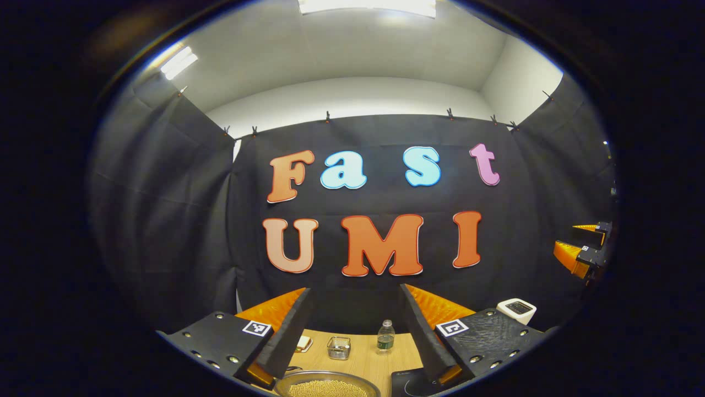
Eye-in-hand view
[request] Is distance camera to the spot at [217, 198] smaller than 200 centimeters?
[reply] yes
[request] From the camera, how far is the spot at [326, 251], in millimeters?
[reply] Depth: 726 millimeters.
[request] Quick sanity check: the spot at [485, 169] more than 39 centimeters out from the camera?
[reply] yes
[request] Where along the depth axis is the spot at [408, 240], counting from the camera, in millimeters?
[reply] 685 millimeters from the camera.
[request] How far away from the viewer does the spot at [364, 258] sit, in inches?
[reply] Approximately 27.6 inches.
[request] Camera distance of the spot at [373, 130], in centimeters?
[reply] Estimated at 81.1 centimeters.
